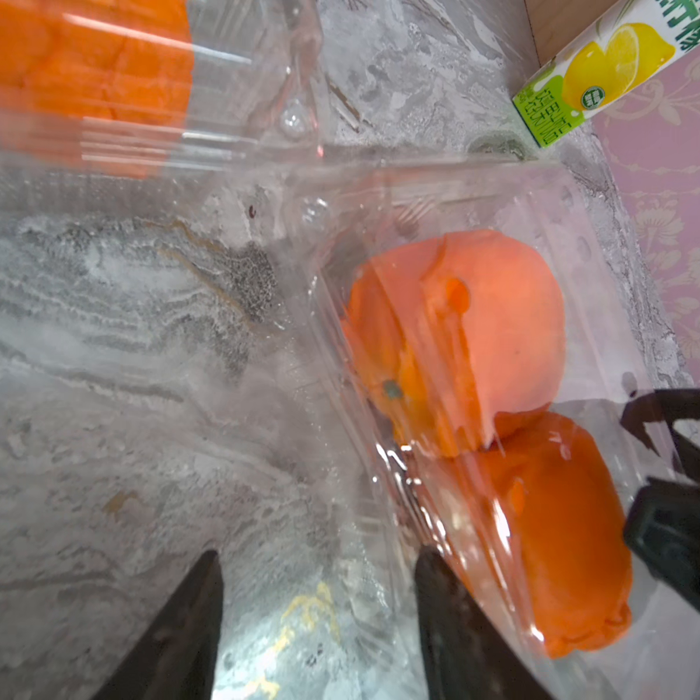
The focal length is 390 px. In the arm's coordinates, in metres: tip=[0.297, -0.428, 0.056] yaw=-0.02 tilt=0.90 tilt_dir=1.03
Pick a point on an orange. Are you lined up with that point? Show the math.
Orange: at (66, 69)
Where the gripper would land, going straight down: (252, 539)
Offset right in the image ~ -0.069 m
Offset up in the image ~ 0.108 m
Image right, in the arm's axes = (cos(yaw), sin(yaw)) = (cos(-0.02), sin(-0.02)) = (1.000, -0.020)
Image up, in the arm's axes = (-sin(yaw), cos(yaw)) = (0.020, 1.000)
Move = offset right * image right + offset up * image up = -0.069 * (1.000, -0.020) + 0.108 * (0.020, 1.000) = (-0.067, 0.109) m
Goal = tip + move = (0.297, -0.428) + (-0.067, 0.109) = (0.230, -0.319) m
Distance to move = sqrt((-0.067)**2 + 0.109**2) = 0.128 m
Lined up (within 0.02 m)? 0.128 >= 0.02, so no
